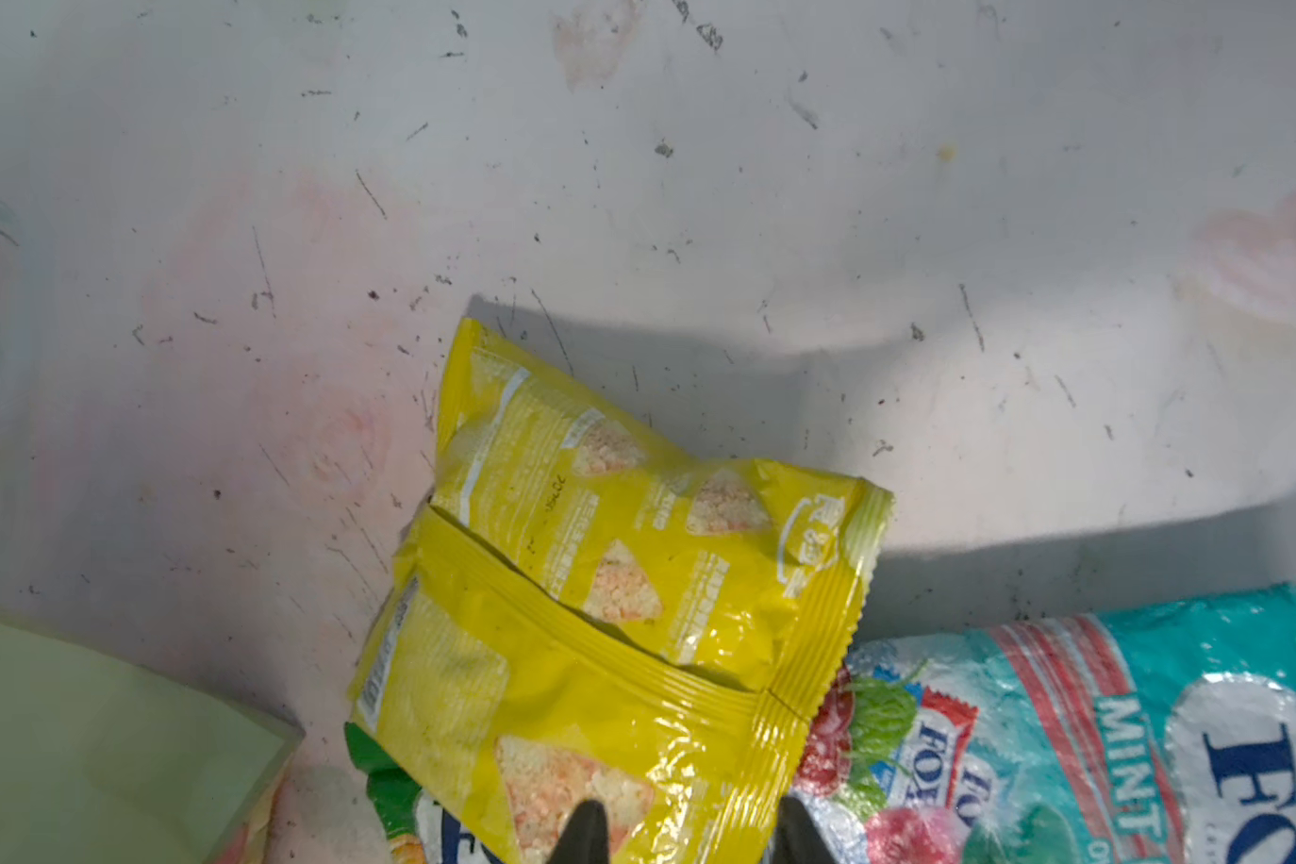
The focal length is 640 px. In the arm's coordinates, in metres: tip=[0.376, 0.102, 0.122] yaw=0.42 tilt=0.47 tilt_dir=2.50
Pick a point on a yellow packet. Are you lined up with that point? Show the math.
Yellow packet: at (528, 715)
Spot straight below the gripper: (731, 678)
Error right in the image ~ -0.055 m
Error up in the image ~ -0.015 m
Image right, in the arm's axes = (cos(yaw), sin(yaw)) = (cos(0.42), sin(0.42)) = (0.913, 0.408)
Image up, in the arm's axes = (-sin(yaw), cos(yaw)) = (-0.408, 0.913)
Move = error right * image right + error up * image up = -0.055 * (0.913, 0.408) + (-0.015) * (-0.408, 0.913) = (-0.044, -0.036) m
New position = tip + move = (0.376, 0.102) + (-0.044, -0.036) = (0.332, 0.066) m
Length of the move = sqrt((-0.044)**2 + (-0.036)**2) = 0.057 m
Lined up (within 0.02 m)? 0.057 >= 0.02, so no
